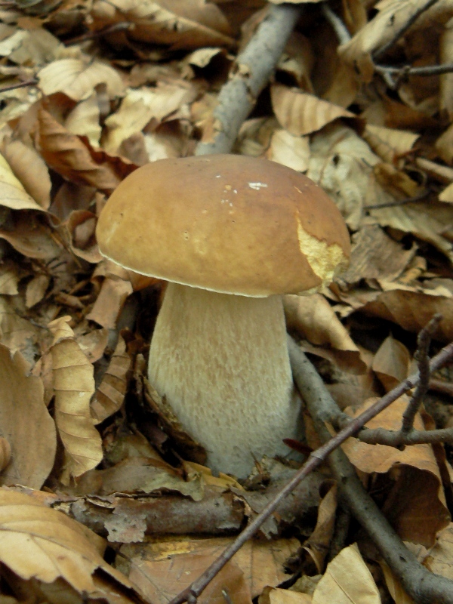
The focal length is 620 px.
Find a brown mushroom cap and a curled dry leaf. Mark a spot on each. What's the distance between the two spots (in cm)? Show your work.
Brown mushroom cap: at (226, 225), depth ≈ 20.2 cm
Curled dry leaf: at (74, 401), depth ≈ 22.9 cm
Gap across the image ≈ 8.3 cm
Depth gap = 22.9 - 20.2 = 2.7 cm
Total distance = √(gap across the image² + depth gap²) = √(8.3² + 2.7²) = 8.7 cm
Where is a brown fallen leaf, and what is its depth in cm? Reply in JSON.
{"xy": [200, 558], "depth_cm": 20.9}
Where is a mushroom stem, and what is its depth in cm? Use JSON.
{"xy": [226, 374], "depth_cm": 24.7}
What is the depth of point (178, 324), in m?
0.249
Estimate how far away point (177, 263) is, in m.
0.201
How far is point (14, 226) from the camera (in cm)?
29.0
